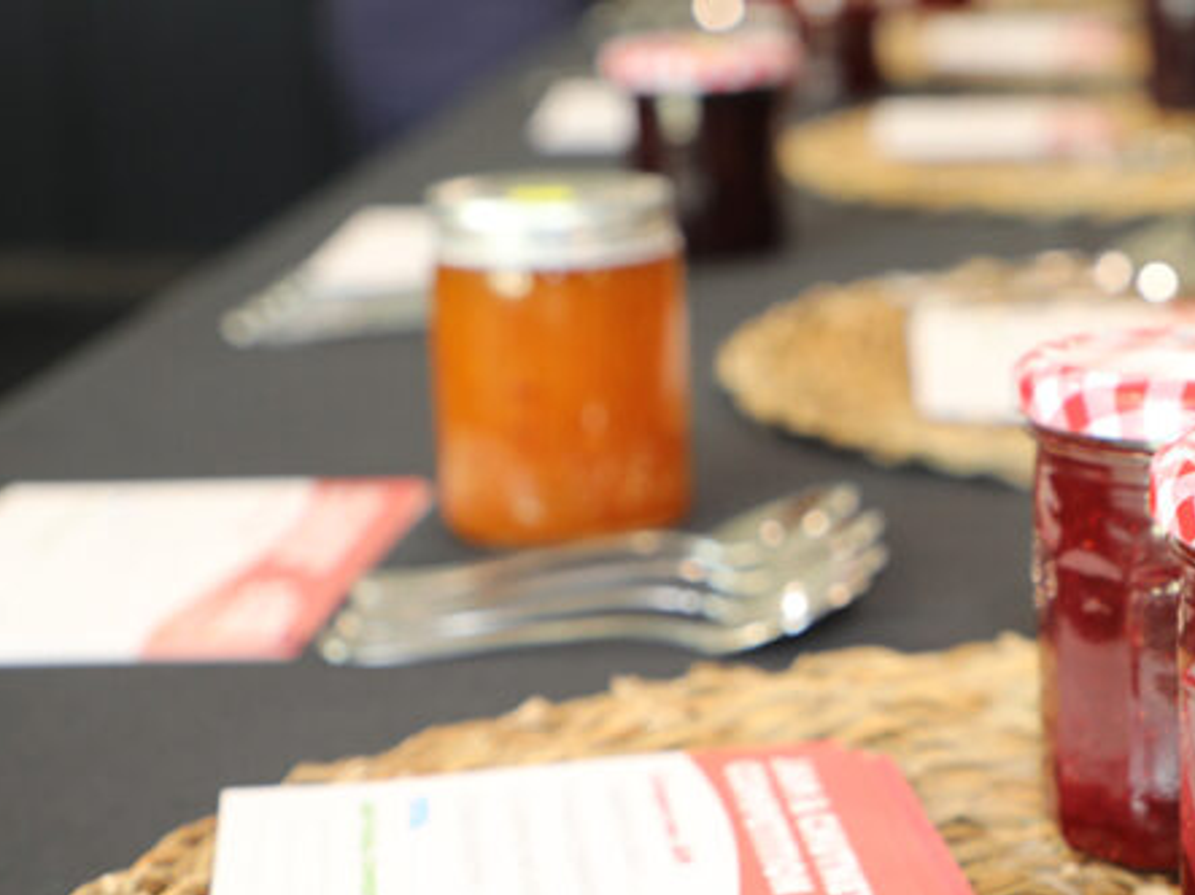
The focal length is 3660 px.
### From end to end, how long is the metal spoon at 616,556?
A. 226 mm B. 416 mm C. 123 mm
C. 123 mm

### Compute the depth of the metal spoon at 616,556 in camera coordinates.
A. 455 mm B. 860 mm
B. 860 mm

